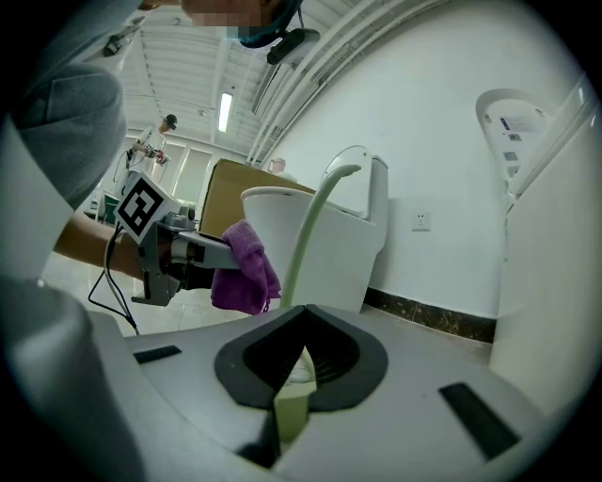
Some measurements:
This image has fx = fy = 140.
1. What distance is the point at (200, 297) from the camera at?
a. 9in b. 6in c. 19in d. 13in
c.
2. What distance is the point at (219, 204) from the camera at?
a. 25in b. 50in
a.
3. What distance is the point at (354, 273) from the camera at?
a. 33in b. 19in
b.
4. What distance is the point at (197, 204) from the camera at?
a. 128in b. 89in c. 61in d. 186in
a.
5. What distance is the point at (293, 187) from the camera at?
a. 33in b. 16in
a.
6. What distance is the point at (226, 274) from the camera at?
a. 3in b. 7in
b.
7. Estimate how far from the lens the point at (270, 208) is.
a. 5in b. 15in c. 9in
b.
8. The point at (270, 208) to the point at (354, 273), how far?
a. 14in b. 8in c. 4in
a.
